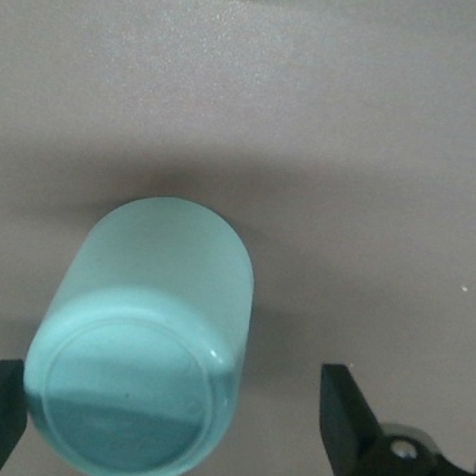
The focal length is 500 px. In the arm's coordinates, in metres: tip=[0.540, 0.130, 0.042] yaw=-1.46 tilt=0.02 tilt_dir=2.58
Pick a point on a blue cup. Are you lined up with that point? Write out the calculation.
Blue cup: pixel (136, 352)
Going straight down, the gripper lands at: (177, 375)
Offset right in the picture ≈ -0.007 m
Offset up in the picture ≈ 0.025 m
Picture right, in the arm's axes = (cos(yaw), sin(yaw)) = (cos(-1.46), sin(-1.46)) = (0.111, -0.994)
Picture up, in the arm's axes = (-sin(yaw), cos(yaw)) = (0.994, 0.111)
Move = offset right × picture right + offset up × picture up = -0.007 × (0.111, -0.994) + 0.025 × (0.994, 0.111) = (0.024, 0.010) m
New position = tip + move = (0.540, 0.130) + (0.024, 0.010) = (0.564, 0.140) m
Distance to move = √(0.024² + 0.010²) = 0.026 m
Lined up (within 0.02 m)? 0.026 ≥ 0.02, so no
